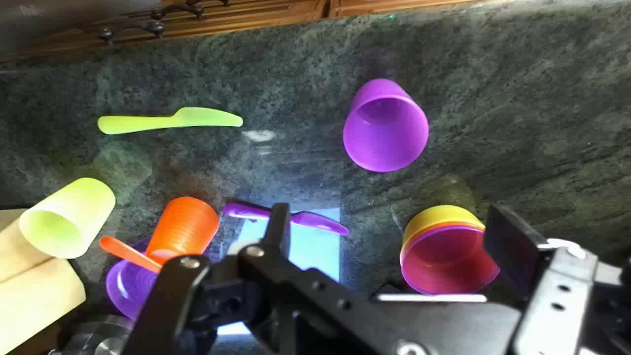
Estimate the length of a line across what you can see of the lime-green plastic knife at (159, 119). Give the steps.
Actual size ≈ 16.9 cm
Edge pixels: (97, 124), (236, 115)
Size in pixels = sqrt((236 - 97)^2 + (124 - 115)^2) = 139 px
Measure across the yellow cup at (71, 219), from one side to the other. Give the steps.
Actual size ≈ 7.6 cm
Edge pixels: (54, 193), (89, 245)
Size in pixels = sqrt((89 - 54)^2 + (245 - 193)^2) = 63 px
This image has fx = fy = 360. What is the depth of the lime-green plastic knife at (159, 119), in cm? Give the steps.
Distance = focal length * actual size / size in pixels = 360 * 16.9 / 139 = 43.8 cm
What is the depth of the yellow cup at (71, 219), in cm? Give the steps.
Distance = focal length * actual size / size in pixels = 360 * 7.6 / 63 = 43.4 cm
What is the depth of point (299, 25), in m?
0.368
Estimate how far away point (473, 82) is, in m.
0.381
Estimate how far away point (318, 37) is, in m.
0.368
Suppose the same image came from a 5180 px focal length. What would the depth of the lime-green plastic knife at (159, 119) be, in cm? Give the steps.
Distance = focal length * actual size / size in pixels = 5180 * 16.9 / 139 = 629.8 cm
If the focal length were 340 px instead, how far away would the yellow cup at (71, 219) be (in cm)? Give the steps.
Distance = focal length * actual size / size in pixels = 340 * 7.6 / 63 = 41.0 cm
